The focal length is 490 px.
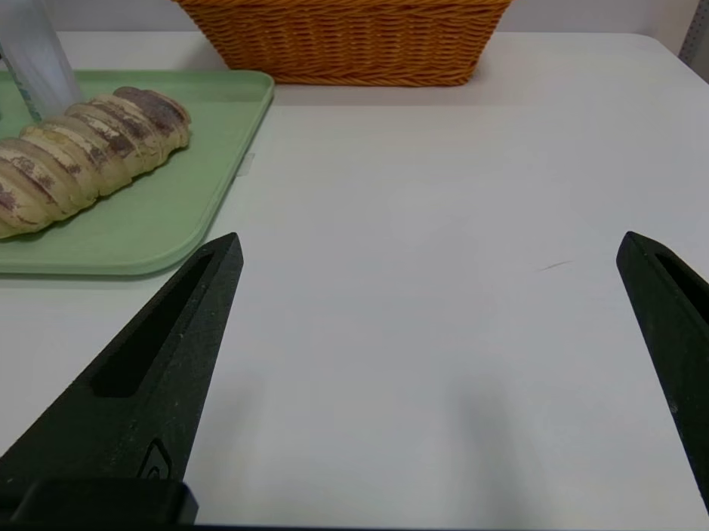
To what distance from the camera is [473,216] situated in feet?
0.985

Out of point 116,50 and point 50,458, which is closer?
point 50,458

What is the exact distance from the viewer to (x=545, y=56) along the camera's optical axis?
49.6 cm

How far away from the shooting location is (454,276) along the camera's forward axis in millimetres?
262

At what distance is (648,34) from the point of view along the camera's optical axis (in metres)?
0.544

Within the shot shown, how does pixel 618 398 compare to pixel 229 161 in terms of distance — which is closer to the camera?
pixel 618 398

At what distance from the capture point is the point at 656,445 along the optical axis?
186 millimetres

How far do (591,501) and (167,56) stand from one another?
549 millimetres

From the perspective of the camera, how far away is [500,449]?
189mm

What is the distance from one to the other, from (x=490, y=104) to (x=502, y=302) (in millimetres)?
238

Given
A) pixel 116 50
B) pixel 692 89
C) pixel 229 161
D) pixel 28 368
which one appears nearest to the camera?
pixel 28 368

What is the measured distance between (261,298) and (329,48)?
26.4 centimetres

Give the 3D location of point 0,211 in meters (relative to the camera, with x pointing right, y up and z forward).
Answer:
(-0.192, 0.029, 0.278)

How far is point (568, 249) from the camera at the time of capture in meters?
0.274

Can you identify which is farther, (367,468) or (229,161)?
(229,161)

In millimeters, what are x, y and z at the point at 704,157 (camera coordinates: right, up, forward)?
(256, 79, 341)

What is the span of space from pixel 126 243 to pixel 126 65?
12.18 inches

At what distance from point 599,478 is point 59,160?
1.064 ft

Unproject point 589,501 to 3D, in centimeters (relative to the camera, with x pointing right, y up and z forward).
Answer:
(8.6, -8.7, 17.3)

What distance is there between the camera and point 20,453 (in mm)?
66

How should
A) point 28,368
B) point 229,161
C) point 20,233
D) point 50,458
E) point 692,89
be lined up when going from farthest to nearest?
point 692,89 > point 229,161 > point 20,233 > point 28,368 > point 50,458

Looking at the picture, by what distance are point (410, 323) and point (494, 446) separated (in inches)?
2.83

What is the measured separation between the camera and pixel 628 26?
21.33 inches
